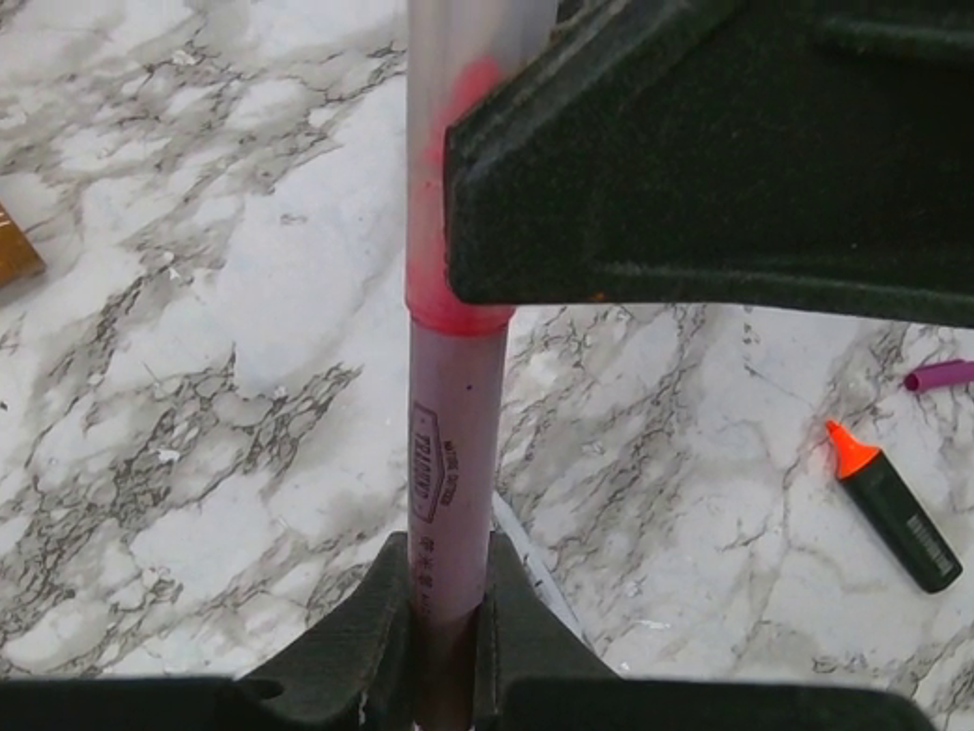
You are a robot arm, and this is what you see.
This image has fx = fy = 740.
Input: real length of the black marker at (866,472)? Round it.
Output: Approx. 10cm
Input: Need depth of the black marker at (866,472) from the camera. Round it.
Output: Approx. 36cm
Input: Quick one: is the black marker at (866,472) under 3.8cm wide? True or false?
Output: True
